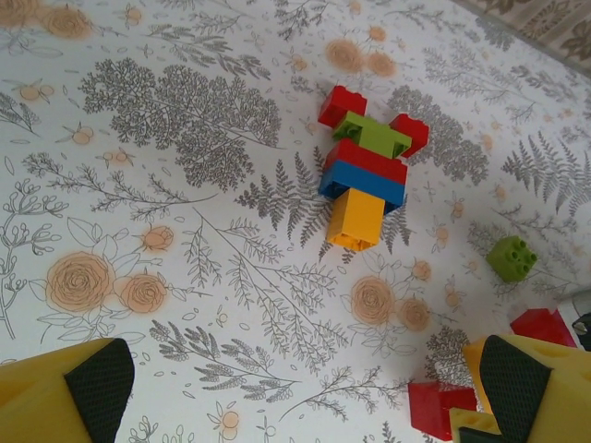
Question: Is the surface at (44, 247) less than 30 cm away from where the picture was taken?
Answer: Yes

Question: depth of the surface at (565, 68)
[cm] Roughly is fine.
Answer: 47

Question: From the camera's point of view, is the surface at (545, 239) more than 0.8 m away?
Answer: No

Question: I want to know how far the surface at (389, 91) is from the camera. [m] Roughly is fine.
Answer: 0.36

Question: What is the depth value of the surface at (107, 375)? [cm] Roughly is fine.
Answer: 8

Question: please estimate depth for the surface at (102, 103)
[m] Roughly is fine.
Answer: 0.27

